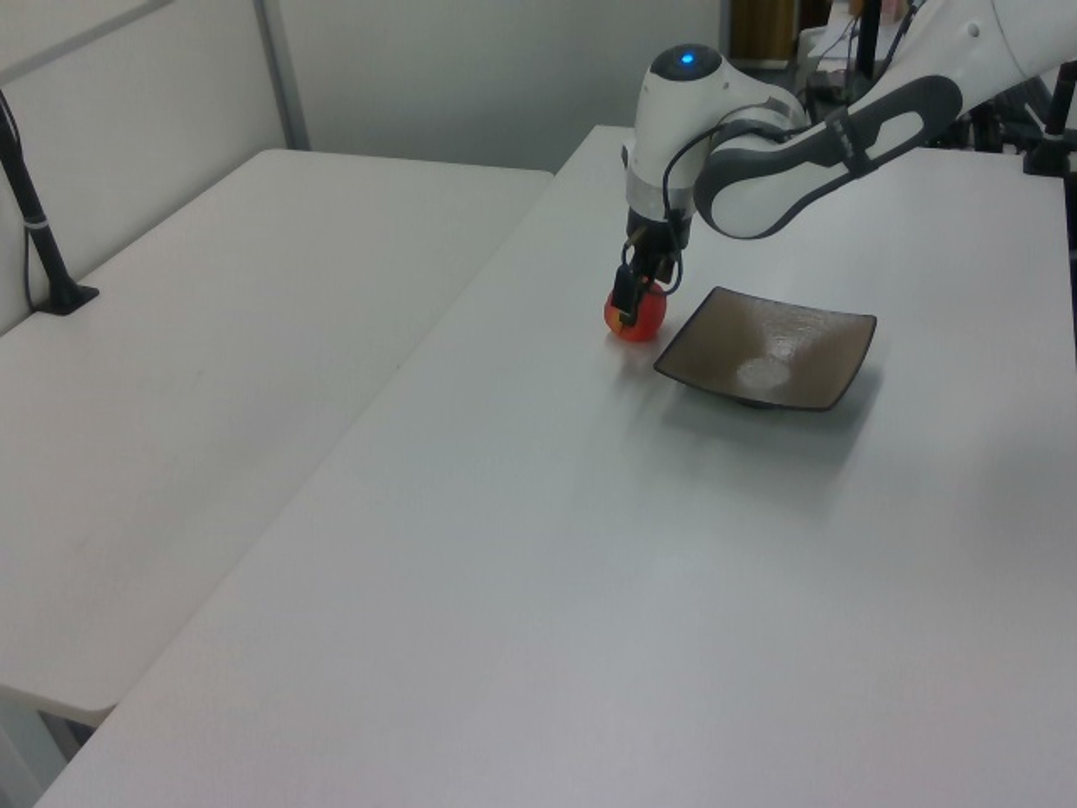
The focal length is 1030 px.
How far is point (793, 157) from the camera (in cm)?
96.8
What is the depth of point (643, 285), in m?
1.235
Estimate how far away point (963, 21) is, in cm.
89.9
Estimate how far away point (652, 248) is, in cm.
119.2
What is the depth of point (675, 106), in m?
1.036
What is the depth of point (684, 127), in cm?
105.1
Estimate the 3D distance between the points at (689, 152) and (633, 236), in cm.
14.7
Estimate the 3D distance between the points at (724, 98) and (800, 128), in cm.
8.6
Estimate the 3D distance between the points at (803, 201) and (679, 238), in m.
0.211
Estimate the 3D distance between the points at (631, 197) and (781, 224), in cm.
19.6
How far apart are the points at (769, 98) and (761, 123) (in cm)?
4.4
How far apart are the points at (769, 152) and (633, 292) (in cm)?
27.1
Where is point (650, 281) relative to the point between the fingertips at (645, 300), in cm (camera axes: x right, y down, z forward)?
-0.2, -1.4, -7.9
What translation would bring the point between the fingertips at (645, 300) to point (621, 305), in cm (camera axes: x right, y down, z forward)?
-3.7, 1.4, -8.0
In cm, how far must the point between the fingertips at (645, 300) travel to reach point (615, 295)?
9.6
